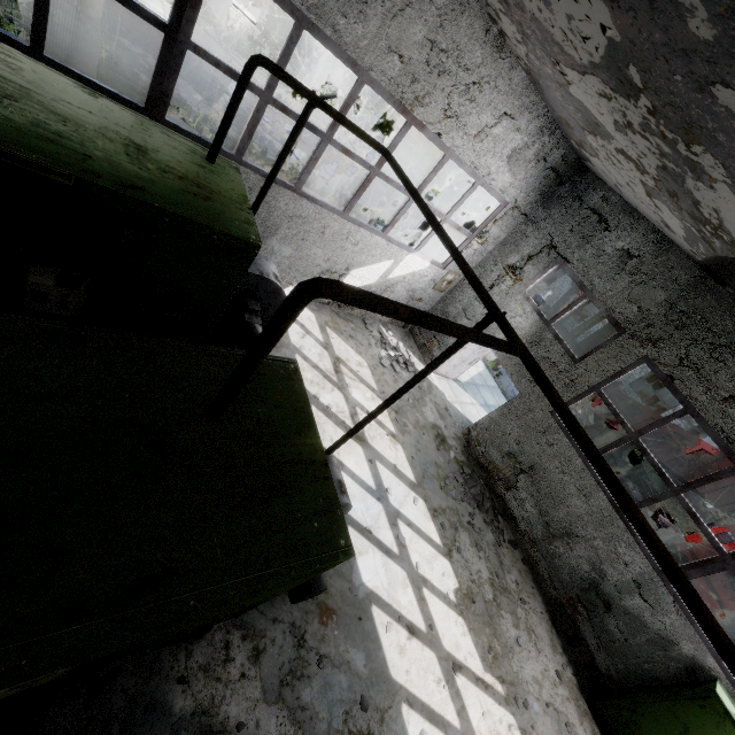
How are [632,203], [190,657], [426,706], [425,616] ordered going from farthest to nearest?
[632,203] > [425,616] > [426,706] > [190,657]

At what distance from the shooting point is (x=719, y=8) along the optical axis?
2.17m

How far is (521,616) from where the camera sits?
27.0 ft

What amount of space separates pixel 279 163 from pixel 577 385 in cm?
827

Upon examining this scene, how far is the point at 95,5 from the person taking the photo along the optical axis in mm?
8562

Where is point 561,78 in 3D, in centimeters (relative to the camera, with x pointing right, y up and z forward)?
(298, 445, 566)

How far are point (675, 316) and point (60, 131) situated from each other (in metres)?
10.8

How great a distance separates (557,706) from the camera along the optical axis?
7.33m

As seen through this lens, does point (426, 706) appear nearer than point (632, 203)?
Yes

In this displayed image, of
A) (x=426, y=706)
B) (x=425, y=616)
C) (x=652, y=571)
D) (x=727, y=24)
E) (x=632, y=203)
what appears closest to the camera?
(x=727, y=24)

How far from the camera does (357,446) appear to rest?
8.19 metres

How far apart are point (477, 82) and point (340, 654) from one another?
33.3ft

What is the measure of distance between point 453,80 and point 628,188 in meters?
4.28

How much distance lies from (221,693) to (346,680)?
1.80 meters

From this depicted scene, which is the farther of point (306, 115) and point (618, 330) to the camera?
point (618, 330)

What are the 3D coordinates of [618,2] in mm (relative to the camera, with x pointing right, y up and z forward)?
(2007, 2916, 2939)

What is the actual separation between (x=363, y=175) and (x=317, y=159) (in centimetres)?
1764

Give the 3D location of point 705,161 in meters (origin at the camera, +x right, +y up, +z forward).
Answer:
(3.54, 2.16, 3.85)

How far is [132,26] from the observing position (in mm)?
14391

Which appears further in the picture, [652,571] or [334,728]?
[652,571]

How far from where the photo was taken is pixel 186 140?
17.5ft

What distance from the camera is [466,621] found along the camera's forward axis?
7.18 metres

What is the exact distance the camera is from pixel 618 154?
6.33 metres
